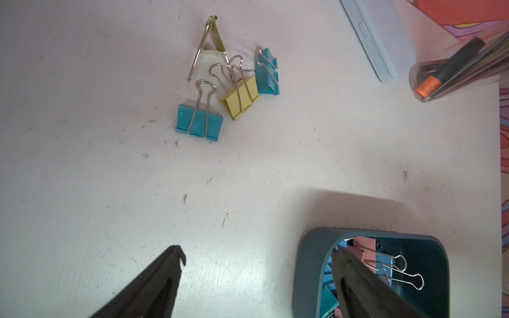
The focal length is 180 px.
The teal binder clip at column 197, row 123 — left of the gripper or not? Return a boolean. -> true
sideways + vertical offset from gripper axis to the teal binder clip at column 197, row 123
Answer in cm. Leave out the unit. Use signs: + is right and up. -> -7.0, 2.5
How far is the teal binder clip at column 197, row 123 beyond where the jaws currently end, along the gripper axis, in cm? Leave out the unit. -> 14.5
